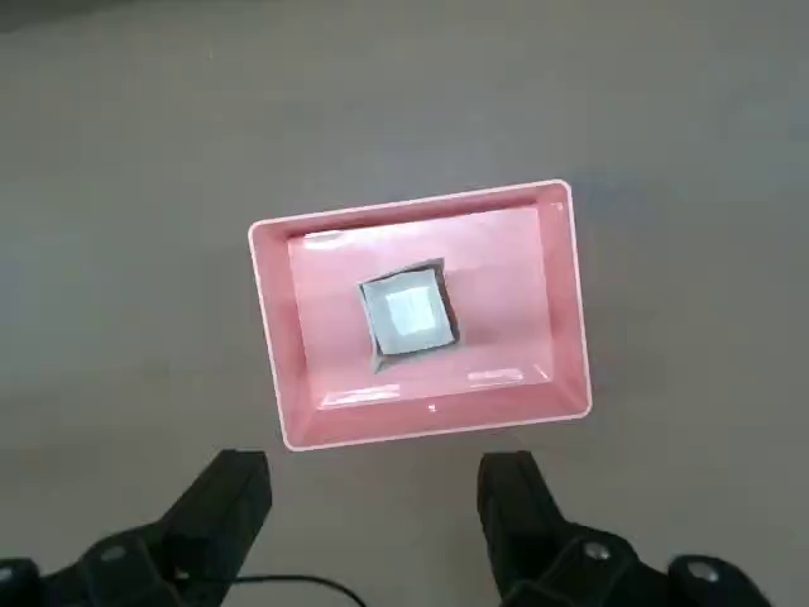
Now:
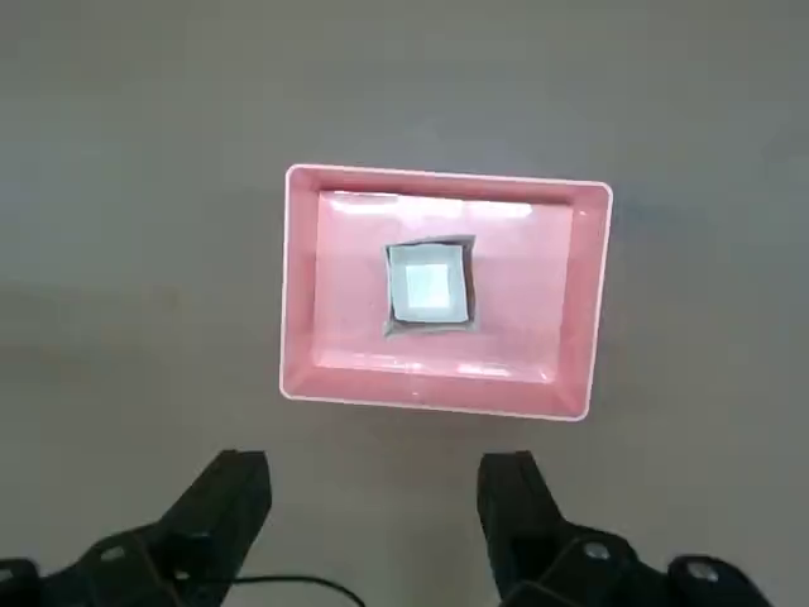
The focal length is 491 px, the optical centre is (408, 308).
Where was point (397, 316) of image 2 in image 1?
[384, 351]
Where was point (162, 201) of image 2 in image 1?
[134, 280]
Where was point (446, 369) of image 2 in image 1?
[444, 390]
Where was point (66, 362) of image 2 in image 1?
[68, 457]
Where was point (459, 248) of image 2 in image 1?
[431, 271]
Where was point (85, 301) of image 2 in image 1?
[76, 393]
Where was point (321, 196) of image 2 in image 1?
[289, 245]
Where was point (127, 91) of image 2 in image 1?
[79, 180]
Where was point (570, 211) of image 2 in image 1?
[535, 210]
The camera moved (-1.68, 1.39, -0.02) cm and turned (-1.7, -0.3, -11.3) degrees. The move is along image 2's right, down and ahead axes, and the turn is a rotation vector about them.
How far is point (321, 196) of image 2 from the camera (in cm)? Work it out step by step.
In image 1: (289, 245)
Lens distortion: small
With the camera's turn undone = (289, 245) rotated by (1.7, 0.3, 11.3) degrees = (307, 208)
Disparity in x = 307 - 321 = -14 px
Pixels from centre = 307 - 408 = -101 px
Depth = (focal length · move right - pixels from centre · move ahead) / disparity = (491 · (-1.68) - (-101) · (-0.02)) / (-14) = (-824.88 - 2.02) / (-14) = -826.9 / (-14) = 59.1 cm
